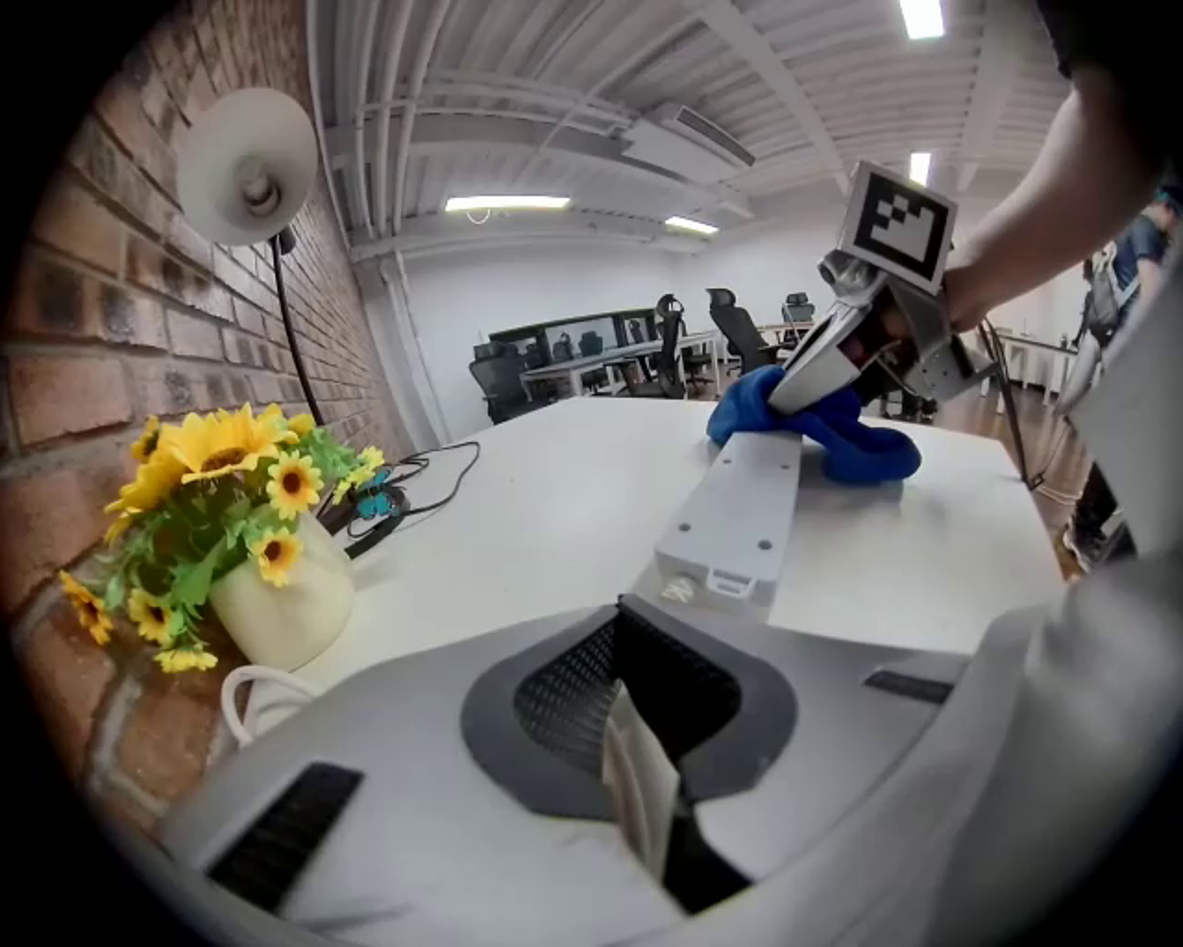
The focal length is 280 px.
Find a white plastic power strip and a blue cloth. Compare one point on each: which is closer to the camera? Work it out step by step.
White plastic power strip: pixel (725, 544), depth ≈ 12.3 cm
Blue cloth: pixel (864, 455), depth ≈ 16.6 cm
Compare the depths: 12.3 < 16.6
Closer to the camera: white plastic power strip
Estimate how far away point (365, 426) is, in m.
0.890
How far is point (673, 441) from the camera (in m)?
0.314
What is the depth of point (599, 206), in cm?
301.5
